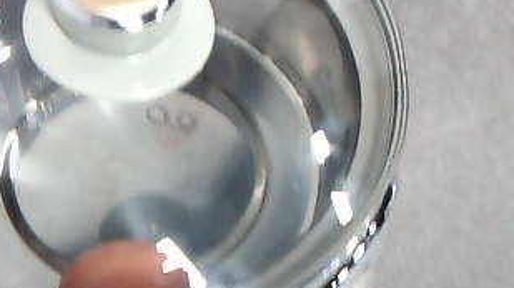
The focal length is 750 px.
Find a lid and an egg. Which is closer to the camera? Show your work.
Lid: pixel (95, 45), depth ~ 26.8 cm
Egg: pixel (118, 275), depth ~ 32.8 cm
Depths: 26.8 < 32.8
Closer to the camera: lid
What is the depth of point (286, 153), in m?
0.420
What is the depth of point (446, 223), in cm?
46.1
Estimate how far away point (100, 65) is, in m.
0.275
